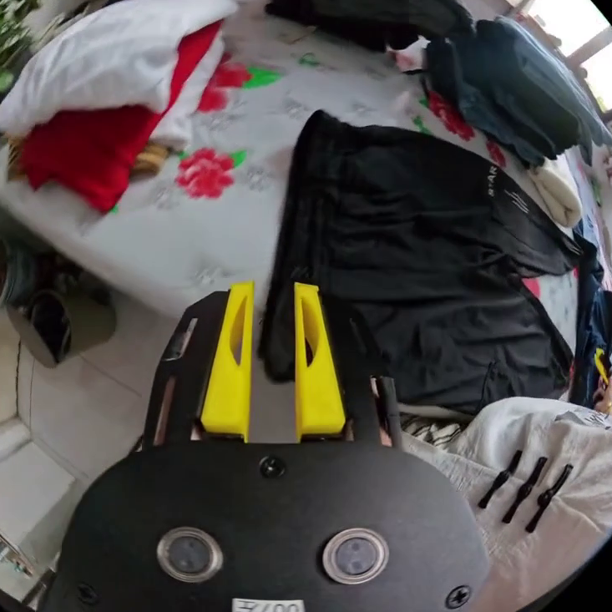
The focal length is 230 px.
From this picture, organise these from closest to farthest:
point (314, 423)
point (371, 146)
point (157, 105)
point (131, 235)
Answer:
point (314, 423) < point (157, 105) < point (131, 235) < point (371, 146)

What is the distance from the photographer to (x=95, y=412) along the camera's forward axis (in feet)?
2.842

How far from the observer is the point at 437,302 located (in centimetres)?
31.3

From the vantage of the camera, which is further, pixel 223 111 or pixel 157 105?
pixel 223 111

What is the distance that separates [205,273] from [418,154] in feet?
1.255

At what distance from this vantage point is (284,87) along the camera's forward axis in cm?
27.9

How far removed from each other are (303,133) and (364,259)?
0.681 ft

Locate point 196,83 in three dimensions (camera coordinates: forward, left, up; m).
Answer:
(0.212, 0.149, 0.315)

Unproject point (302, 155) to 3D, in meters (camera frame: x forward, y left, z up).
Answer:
(0.285, 0.001, 0.209)

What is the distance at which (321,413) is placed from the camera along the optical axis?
0.221 feet

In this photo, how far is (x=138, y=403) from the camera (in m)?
0.940

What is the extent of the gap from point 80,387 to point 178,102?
4.684ft

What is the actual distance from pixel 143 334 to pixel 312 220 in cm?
107.8

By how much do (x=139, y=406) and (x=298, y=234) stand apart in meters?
1.226

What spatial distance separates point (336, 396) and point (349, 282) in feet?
0.738

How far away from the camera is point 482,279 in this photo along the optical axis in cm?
33.1

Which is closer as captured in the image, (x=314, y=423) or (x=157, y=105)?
(x=314, y=423)

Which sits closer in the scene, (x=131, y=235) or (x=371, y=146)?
(x=131, y=235)

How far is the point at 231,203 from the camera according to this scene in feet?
0.869

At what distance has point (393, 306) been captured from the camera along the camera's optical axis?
30.0cm

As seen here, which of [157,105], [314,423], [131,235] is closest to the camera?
[314,423]

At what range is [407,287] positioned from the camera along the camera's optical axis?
30.1 centimetres

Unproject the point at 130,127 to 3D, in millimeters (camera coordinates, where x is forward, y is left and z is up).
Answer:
(169, 201, 206)
